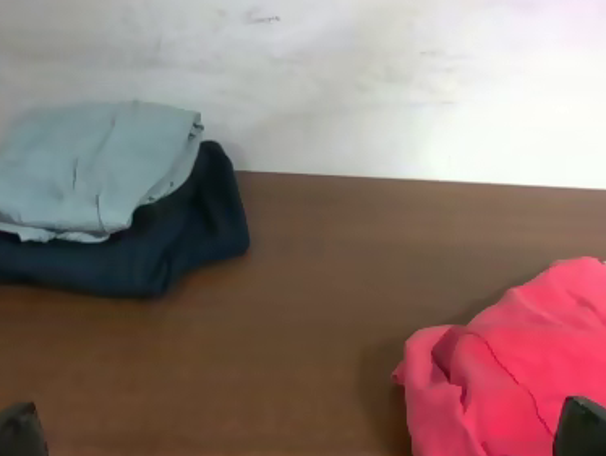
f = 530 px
The gap between the jaw tips and the light blue-grey fabric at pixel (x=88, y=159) is about 39.6 cm.
